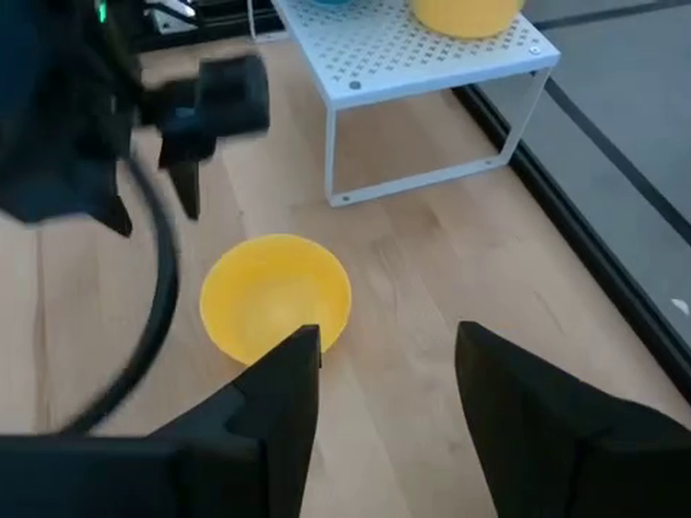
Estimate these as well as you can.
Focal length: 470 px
Which way is the white perforated rack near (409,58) from the gripper, left or right?
A: left
B: right
B

Forward gap along the approach axis between gripper tips and the white perforated rack?
A: 126.8 centimeters
B: 33.9 centimeters
C: 17.5 centimeters
D: 65.6 centimeters
B

